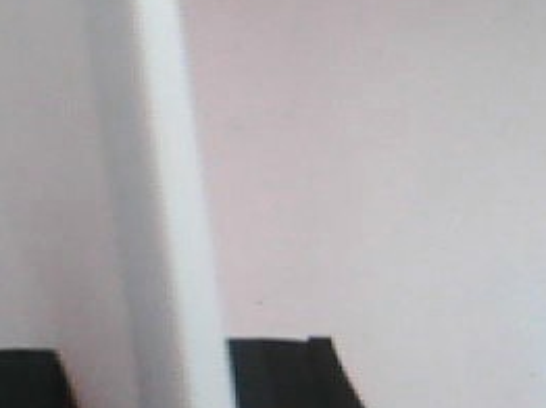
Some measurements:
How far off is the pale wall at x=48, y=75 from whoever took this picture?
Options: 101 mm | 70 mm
101 mm

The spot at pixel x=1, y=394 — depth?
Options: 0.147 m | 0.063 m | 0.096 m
0.096 m

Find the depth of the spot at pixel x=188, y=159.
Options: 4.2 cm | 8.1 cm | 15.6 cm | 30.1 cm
8.1 cm

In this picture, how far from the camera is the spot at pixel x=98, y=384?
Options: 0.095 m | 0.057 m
0.095 m

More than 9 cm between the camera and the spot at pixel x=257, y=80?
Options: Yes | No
Yes

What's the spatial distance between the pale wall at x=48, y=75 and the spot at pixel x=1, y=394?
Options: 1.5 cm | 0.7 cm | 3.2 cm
3.2 cm

